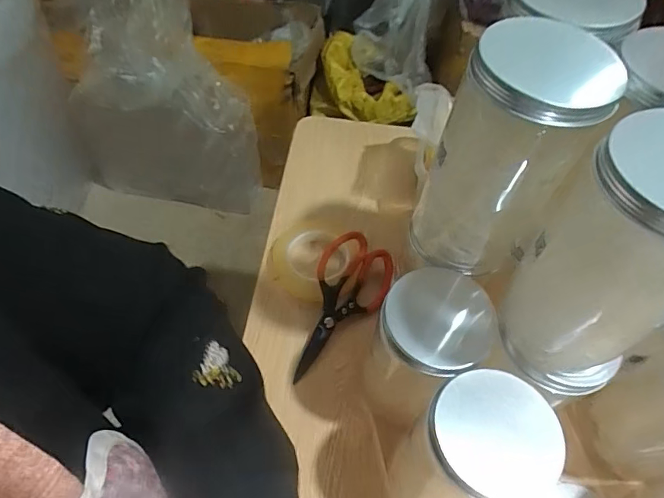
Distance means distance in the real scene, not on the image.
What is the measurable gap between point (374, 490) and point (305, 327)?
199 millimetres

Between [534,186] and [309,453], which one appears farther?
[309,453]

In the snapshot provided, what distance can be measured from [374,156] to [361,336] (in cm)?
32.0

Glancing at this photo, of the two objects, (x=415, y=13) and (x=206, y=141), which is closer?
(x=415, y=13)

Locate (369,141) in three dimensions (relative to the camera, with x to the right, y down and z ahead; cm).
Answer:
(6.1, -17.7, 76.6)

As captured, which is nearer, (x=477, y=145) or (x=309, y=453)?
(x=477, y=145)

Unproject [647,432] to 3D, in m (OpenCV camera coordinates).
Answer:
(0.310, 0.181, 0.463)

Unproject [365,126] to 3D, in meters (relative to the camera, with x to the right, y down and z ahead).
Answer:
(0.057, -0.208, 0.793)

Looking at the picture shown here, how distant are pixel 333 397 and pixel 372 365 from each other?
7.4 cm

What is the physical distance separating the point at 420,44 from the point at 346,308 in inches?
34.99

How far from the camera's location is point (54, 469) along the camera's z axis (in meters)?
0.150

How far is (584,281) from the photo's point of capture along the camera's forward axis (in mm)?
340

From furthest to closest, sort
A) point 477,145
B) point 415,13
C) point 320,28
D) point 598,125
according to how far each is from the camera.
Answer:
1. point 320,28
2. point 415,13
3. point 477,145
4. point 598,125

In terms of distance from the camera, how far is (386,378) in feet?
1.585

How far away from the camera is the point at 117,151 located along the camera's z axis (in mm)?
1428

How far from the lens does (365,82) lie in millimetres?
1451

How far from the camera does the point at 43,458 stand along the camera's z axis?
0.149 metres

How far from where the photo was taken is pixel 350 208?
694 millimetres

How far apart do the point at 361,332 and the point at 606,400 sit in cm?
26.8

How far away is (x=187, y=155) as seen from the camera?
57.14 inches

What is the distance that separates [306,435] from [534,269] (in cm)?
29.4

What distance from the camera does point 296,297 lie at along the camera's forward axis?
59.7cm

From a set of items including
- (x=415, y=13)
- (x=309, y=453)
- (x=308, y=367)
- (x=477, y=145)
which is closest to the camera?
(x=477, y=145)
